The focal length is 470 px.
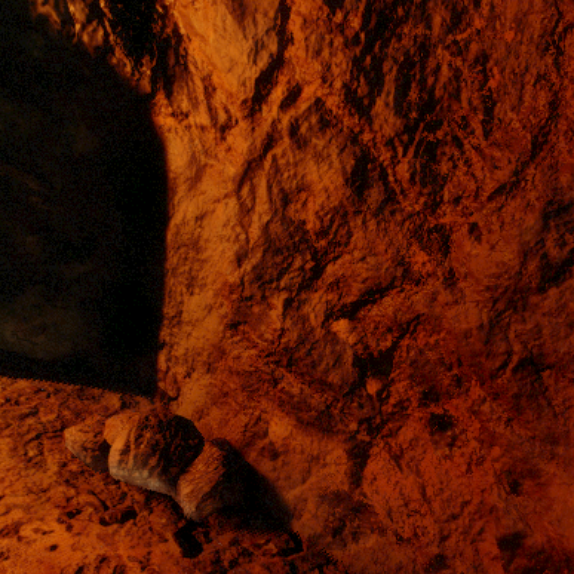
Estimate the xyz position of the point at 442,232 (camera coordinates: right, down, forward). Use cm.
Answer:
(48, -16, 142)

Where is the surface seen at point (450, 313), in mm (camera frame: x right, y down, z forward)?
(498, 83, 1392)

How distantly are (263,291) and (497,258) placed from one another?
785mm

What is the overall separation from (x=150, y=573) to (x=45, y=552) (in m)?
0.28

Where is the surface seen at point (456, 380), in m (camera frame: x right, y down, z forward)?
(0.51, 0.28, 1.36)

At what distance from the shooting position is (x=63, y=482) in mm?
1543

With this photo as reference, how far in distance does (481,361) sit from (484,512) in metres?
0.43

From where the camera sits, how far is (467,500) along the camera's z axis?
1285 millimetres

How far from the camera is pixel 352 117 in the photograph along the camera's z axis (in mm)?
1538

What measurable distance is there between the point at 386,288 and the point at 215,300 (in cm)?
67

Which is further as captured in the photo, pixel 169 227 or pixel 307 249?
pixel 169 227

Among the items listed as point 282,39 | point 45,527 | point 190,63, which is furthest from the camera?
point 190,63

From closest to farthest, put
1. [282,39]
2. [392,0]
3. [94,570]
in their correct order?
[94,570]
[392,0]
[282,39]

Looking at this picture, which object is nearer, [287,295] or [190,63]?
[287,295]

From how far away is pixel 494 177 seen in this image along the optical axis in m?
1.36

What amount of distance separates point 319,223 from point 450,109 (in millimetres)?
520

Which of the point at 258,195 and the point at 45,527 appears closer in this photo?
the point at 45,527

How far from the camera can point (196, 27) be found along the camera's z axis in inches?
68.3

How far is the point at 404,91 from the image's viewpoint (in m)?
1.46

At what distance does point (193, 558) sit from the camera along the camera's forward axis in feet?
4.43

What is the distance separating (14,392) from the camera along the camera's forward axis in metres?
1.95

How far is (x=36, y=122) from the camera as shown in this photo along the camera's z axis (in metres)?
1.94

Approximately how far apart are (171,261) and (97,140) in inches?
20.5
